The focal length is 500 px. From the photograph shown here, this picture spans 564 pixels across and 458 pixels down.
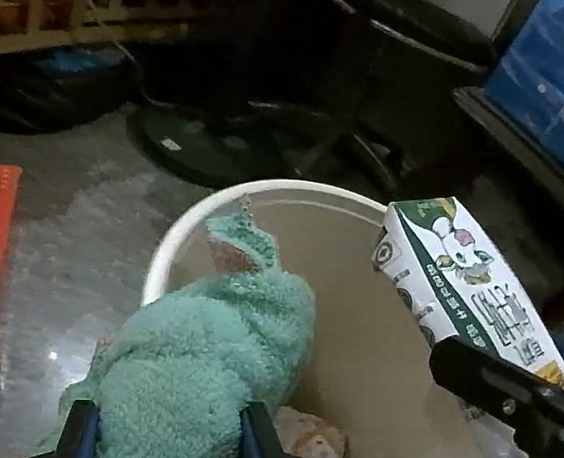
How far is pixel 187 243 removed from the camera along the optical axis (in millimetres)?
270

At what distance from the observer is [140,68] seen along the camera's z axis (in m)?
1.075

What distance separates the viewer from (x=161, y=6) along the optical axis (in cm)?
102.4

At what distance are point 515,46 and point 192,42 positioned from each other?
73.7 cm

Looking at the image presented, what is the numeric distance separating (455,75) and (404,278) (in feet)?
2.847

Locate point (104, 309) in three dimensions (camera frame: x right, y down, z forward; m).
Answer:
(-0.281, 0.125, 0.756)

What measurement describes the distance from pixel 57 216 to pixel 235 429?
840 mm

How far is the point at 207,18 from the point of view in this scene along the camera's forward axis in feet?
3.747

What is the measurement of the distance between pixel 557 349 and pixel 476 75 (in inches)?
31.93

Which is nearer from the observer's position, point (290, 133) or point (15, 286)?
point (15, 286)

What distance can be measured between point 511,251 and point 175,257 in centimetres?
79.2

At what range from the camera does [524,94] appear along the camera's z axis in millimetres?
779

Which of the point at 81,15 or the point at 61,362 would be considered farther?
the point at 81,15

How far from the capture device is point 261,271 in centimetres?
13.6

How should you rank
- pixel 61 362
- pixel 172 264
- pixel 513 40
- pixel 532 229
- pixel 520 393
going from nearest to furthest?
pixel 520 393, pixel 172 264, pixel 61 362, pixel 513 40, pixel 532 229

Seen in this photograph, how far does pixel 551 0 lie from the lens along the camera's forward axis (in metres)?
0.708

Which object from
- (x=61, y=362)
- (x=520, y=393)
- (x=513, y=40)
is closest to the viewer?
(x=520, y=393)

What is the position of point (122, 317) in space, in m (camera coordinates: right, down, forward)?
(-0.253, 0.140, 0.761)

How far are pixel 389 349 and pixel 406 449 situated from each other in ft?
0.280

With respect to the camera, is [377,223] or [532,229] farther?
[532,229]

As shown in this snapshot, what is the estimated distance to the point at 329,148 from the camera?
1.210 meters

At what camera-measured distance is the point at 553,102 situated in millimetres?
747

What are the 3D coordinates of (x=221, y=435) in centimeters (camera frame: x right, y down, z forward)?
(-1.2, 4.5, 10.4)
